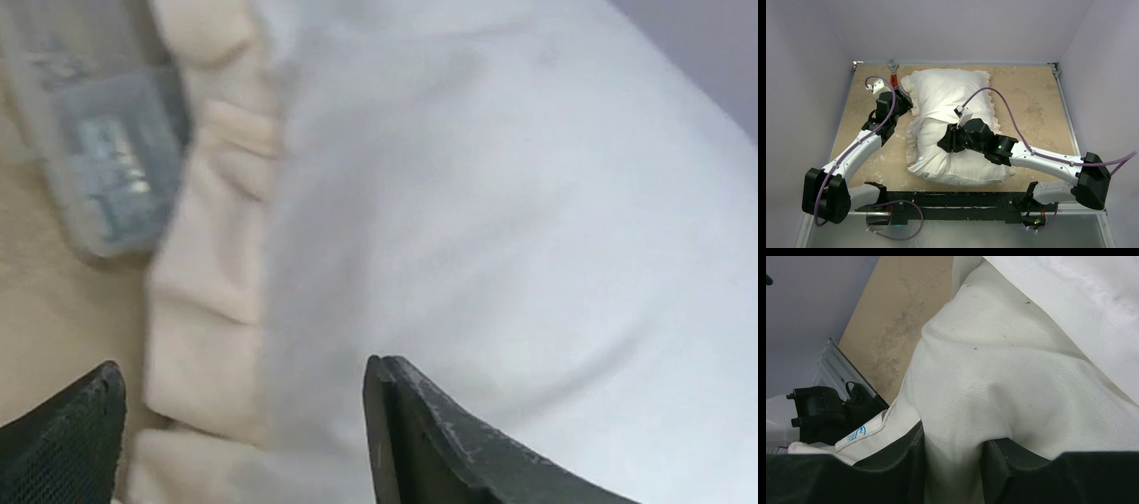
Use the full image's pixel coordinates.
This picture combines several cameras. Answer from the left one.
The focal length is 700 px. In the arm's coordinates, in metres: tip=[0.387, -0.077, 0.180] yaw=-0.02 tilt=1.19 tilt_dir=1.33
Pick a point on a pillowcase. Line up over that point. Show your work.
Pillowcase: pixel (538, 229)
Going straight down, the gripper lands at: (75, 411)
Gap right in the image ≈ 0.104 m
Gap up in the image ≈ 0.051 m
Image right, in the arm's axes = (cos(yaw), sin(yaw)) = (cos(-0.02), sin(-0.02)) = (1.000, -0.020)
Image up, in the arm's axes = (-sin(yaw), cos(yaw)) = (0.020, 1.000)
Move = gap right · image right + gap up · image up = 0.104 · (1.000, -0.020) + 0.051 · (0.020, 1.000) = (0.105, 0.049) m
New position = tip + move = (0.387, -0.077) + (0.105, 0.049) = (0.492, -0.028) m
Length of the move = √(0.105² + 0.049²) = 0.116 m
Lined up before the move (within 0.02 m)? 0.116 ≥ 0.02, so no
